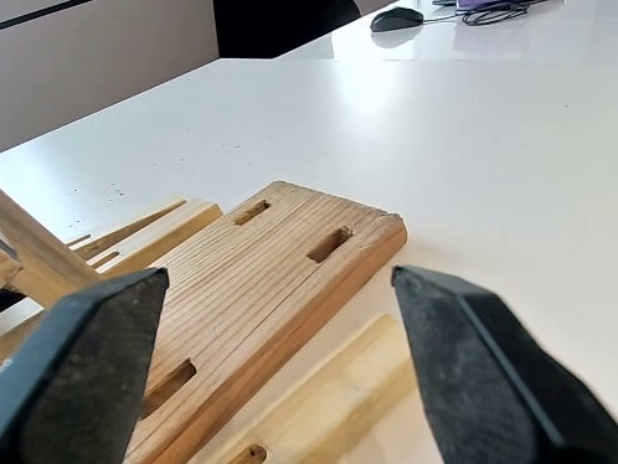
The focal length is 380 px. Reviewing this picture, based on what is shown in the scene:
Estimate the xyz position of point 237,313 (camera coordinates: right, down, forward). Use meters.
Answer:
(-0.040, 0.046, 0.207)

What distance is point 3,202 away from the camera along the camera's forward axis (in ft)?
0.561

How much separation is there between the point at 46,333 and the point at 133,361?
0.068 feet

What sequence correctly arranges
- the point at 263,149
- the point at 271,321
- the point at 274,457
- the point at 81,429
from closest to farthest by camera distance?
the point at 81,429 → the point at 274,457 → the point at 271,321 → the point at 263,149

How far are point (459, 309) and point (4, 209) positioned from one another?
19.8 cm

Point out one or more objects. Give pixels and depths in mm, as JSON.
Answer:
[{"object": "board", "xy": [264, 297], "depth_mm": 212}]

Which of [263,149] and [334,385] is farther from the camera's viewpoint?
[263,149]

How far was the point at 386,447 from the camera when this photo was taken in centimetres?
15.0

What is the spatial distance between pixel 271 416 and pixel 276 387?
0.033 m

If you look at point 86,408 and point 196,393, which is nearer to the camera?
point 86,408

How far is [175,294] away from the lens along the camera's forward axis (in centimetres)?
23.5

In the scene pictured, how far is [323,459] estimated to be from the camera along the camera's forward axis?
0.146 metres

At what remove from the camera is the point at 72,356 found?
6.1 cm

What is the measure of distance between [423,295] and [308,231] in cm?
17.3

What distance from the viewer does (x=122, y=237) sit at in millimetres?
330

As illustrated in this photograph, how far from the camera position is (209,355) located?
18.8cm

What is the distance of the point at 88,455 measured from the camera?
0.063m

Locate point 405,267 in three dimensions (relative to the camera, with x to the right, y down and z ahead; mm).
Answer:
(25, 9, 97)
